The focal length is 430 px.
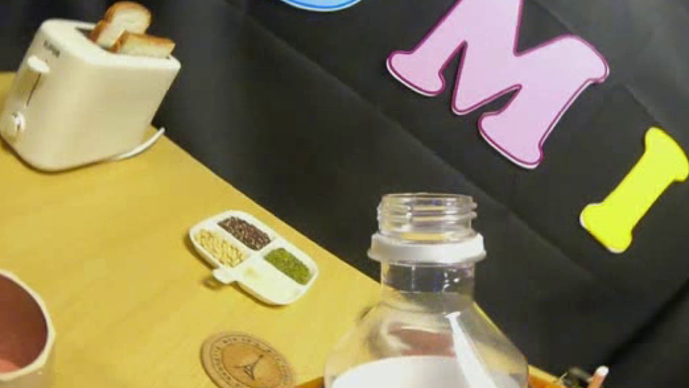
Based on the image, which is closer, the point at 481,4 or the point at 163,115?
the point at 481,4

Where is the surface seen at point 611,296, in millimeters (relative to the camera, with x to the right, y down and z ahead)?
(548, 249, 755)

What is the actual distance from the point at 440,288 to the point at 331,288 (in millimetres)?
445

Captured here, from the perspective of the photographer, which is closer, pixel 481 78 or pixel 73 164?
pixel 73 164

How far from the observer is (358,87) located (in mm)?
700

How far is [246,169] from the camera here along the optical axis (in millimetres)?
757

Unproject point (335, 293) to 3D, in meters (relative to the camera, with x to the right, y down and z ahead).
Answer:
(-0.014, 0.143, 0.533)

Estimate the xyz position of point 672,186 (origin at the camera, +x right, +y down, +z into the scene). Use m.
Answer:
(0.646, -0.021, 0.683)

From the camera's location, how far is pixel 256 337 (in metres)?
0.387

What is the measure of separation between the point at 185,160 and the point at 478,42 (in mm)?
542

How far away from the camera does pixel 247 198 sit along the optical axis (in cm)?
70.3

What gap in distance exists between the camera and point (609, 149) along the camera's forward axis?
2.229 feet

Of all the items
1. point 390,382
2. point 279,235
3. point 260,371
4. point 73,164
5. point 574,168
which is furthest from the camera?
point 574,168

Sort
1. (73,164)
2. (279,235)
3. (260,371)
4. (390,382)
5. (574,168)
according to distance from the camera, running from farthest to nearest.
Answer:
(574,168) → (279,235) → (73,164) → (260,371) → (390,382)

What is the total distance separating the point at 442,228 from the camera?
0.114m

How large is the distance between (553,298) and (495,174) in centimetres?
32.3

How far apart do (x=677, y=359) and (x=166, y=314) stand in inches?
38.11

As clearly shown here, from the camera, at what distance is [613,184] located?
2.277 feet

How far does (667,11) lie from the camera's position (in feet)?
1.948

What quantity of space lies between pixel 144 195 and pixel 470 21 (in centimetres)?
58.7

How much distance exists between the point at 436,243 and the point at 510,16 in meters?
0.685

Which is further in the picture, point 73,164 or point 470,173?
point 470,173

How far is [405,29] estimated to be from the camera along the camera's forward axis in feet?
2.187
